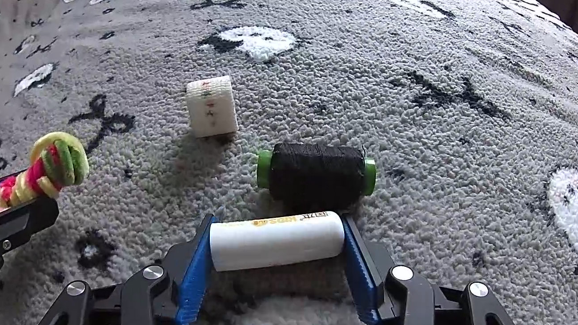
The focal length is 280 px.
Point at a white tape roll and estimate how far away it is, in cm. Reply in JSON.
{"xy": [212, 110], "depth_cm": 14.5}
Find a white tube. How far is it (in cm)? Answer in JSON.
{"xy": [275, 238], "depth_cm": 10.2}
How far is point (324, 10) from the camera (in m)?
0.27
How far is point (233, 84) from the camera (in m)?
0.20
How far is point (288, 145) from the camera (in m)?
0.13
